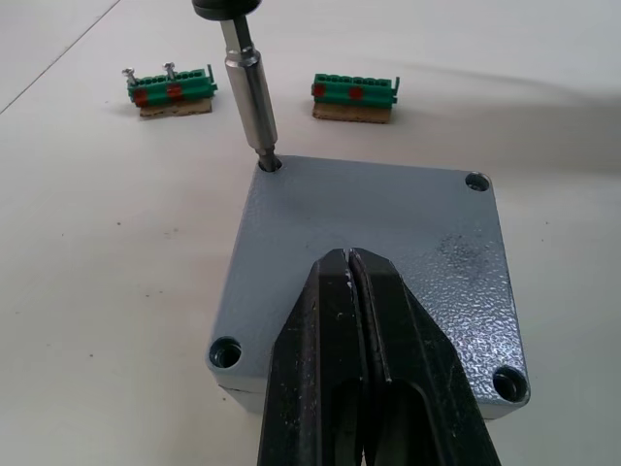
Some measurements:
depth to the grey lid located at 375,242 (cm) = 10.8
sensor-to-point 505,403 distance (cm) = 8.4
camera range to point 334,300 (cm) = 7.5
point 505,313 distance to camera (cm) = 9.6
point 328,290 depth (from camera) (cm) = 7.9
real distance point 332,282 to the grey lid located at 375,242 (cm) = 2.9
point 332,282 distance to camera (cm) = 8.3
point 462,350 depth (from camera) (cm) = 9.0
